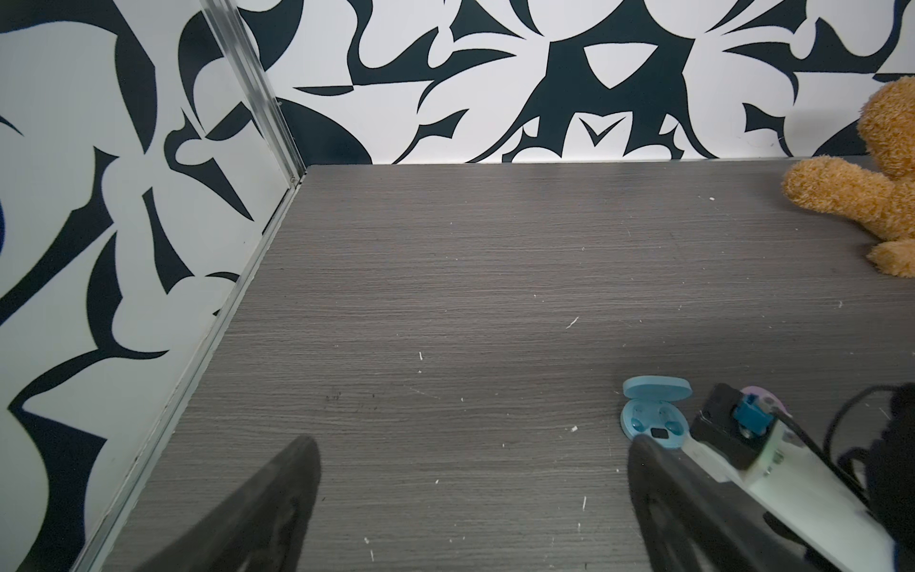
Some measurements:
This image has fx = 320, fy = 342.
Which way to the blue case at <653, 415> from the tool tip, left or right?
Right

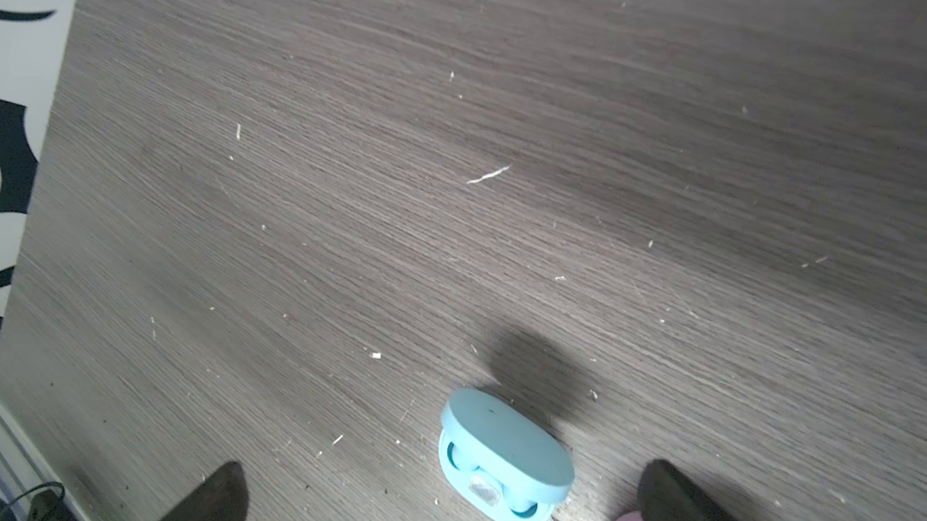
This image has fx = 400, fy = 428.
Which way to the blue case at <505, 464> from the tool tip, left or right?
Right

